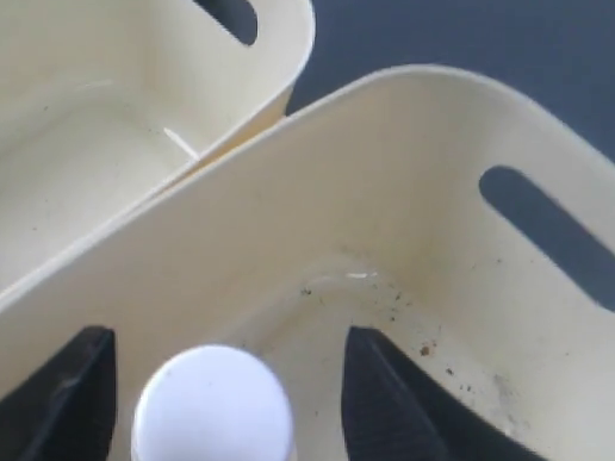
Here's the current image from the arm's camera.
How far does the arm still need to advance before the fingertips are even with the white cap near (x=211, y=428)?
0.015 m
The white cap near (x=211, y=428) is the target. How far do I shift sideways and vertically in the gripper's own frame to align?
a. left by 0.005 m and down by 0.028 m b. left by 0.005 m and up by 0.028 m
a
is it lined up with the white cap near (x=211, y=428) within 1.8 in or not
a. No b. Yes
b
